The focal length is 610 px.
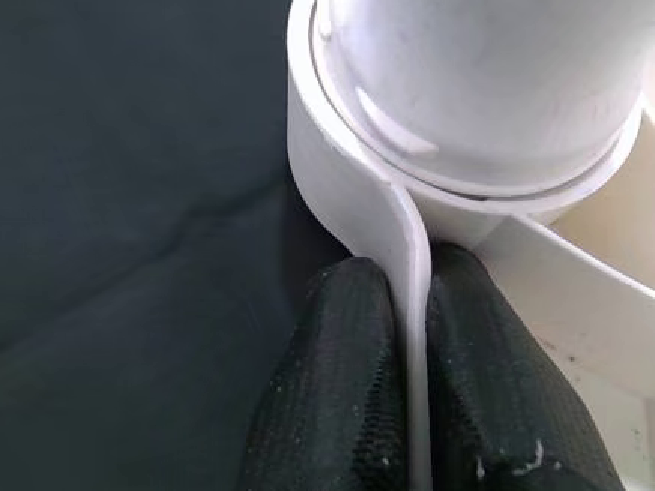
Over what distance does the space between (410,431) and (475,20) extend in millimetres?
49

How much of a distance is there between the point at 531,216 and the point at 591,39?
3.0 cm

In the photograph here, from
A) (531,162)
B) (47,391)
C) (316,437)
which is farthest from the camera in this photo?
(47,391)

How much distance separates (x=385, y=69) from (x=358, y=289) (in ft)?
0.102

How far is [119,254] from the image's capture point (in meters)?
0.135

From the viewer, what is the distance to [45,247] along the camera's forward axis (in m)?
0.133

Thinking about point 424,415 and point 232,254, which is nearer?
point 424,415

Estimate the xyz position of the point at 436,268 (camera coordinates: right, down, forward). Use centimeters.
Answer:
(1.4, 0.3, 7.9)

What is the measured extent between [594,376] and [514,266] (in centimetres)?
5.2

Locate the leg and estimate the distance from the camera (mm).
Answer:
(523,5), 66 mm

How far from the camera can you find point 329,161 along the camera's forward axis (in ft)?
0.307

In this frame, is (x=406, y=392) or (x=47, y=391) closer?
(x=406, y=392)

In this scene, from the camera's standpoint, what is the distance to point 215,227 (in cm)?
13.9

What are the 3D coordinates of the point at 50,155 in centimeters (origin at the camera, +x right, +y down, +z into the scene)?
(-6.5, -2.1, 14.1)

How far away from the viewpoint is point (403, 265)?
0.081 m

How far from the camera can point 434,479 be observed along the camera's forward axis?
0.226ft

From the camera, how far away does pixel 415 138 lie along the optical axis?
0.085m

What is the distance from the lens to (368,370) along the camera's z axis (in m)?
0.064
